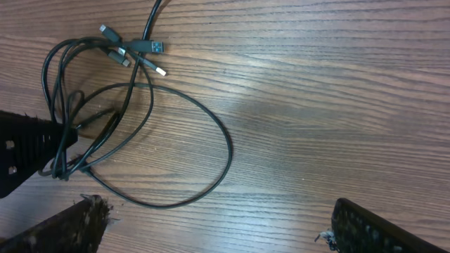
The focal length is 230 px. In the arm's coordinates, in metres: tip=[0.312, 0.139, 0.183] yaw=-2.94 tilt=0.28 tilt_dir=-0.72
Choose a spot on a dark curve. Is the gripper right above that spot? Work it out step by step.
Dark curve: pixel (63, 168)
Going straight down, the gripper lands at: (250, 122)
Gap right in the picture ≈ -0.200 m
Gap up in the picture ≈ -0.046 m
Picture right, in the arm's axes = (cos(yaw), sin(yaw)) = (cos(-2.94), sin(-2.94)) = (-0.980, -0.200)
Picture up, in the arm's axes = (-sin(yaw), cos(yaw)) = (0.200, -0.980)
Move = gap right × picture right + gap up × picture up = -0.200 × (-0.980, -0.200) + (-0.046) × (0.200, -0.980) = (0.187, 0.085) m
Target = tip + move = (0.312, 0.139) + (0.187, 0.085) = (0.499, 0.224) m
Distance to move = √(0.187² + 0.085²) = 0.205 m
Lined up (within 0.02 m)? 0.205 ≥ 0.02, so no
